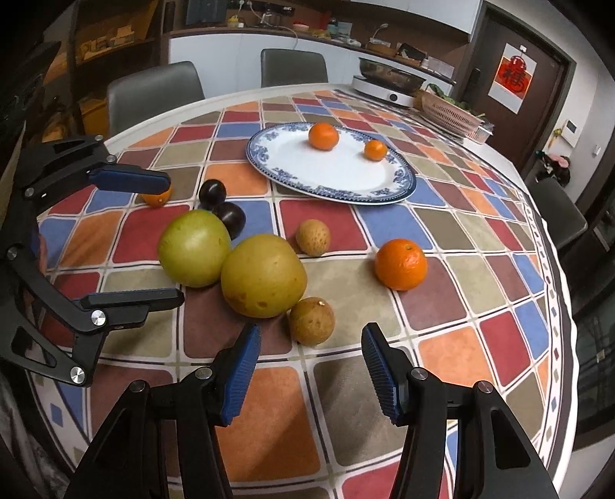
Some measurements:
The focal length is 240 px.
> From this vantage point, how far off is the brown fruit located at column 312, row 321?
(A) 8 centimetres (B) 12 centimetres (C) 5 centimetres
(B) 12 centimetres
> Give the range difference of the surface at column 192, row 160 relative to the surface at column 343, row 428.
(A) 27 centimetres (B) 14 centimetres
(B) 14 centimetres
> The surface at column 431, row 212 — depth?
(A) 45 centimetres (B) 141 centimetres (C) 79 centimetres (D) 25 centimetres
(D) 25 centimetres
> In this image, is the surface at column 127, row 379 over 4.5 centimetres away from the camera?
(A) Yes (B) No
(A) Yes
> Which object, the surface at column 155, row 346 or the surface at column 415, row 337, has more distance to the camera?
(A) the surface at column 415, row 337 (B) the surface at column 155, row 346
(A) the surface at column 415, row 337
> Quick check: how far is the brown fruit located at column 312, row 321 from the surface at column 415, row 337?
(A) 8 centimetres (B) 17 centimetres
(A) 8 centimetres
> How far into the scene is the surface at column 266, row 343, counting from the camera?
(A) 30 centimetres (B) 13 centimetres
(B) 13 centimetres
